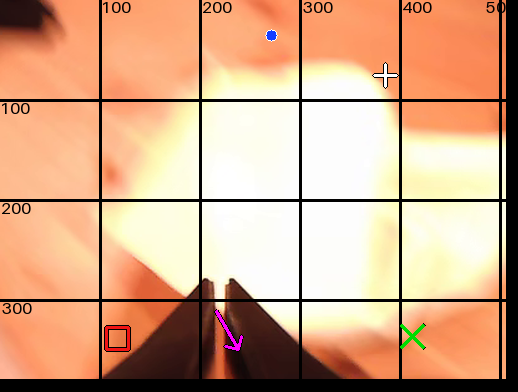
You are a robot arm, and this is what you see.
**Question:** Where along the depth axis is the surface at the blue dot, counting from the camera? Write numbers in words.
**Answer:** Eighteen inches

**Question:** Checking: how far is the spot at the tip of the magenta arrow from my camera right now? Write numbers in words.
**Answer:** Four inches

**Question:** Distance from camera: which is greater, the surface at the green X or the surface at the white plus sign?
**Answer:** The surface at the white plus sign

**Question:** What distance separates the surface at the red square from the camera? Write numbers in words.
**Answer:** Fifteen inches

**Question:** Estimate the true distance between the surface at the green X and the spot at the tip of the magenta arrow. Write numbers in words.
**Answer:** Nine inches

